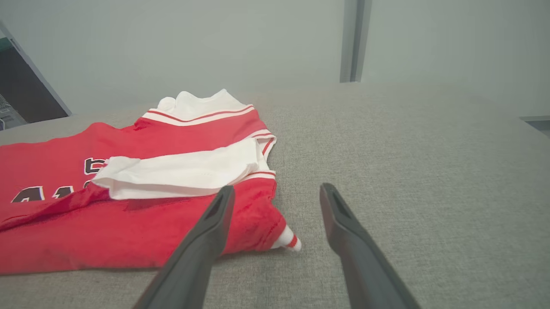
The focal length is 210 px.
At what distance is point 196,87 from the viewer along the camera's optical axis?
686mm

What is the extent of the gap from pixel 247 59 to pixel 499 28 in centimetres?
69.0

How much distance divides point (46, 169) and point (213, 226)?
0.304 meters

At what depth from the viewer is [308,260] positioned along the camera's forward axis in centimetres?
14.5

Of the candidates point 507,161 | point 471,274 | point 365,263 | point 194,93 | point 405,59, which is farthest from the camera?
point 194,93

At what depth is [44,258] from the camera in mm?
151

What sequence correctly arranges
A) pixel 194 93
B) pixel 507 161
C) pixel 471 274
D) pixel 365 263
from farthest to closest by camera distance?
pixel 194 93
pixel 507 161
pixel 471 274
pixel 365 263

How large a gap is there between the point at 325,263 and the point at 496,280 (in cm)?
10.5

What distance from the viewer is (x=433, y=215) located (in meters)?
0.158

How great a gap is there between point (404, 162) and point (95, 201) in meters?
0.290

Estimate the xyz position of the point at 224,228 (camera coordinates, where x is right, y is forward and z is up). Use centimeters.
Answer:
(-2.0, 8.4, -2.2)

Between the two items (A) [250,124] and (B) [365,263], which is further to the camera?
(A) [250,124]

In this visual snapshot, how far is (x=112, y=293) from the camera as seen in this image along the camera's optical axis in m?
0.142

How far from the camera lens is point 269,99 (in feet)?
1.087

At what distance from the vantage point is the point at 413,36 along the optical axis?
55.4 cm

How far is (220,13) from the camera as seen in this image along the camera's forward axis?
0.540 m

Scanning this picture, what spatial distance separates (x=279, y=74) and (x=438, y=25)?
1.448 feet

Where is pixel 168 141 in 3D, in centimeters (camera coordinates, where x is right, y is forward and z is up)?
(-12.7, 25.2, 3.7)

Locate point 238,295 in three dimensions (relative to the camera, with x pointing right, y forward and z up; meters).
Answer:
(-0.023, 0.134, -0.078)

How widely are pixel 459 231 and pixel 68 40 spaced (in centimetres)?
97.3

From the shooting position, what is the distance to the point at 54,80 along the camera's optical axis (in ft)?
2.237

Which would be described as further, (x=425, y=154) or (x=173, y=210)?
(x=425, y=154)

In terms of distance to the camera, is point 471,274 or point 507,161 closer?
point 471,274
